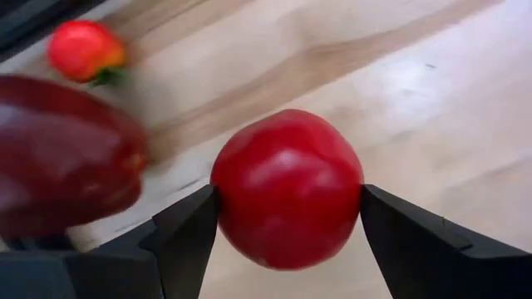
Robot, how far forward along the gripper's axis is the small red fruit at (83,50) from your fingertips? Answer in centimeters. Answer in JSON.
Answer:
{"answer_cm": 4.3}
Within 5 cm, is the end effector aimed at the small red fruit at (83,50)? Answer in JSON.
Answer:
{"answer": false}
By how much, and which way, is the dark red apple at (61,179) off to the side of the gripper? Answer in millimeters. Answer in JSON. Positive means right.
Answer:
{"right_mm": -96}
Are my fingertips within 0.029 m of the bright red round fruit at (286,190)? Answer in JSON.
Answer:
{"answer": true}
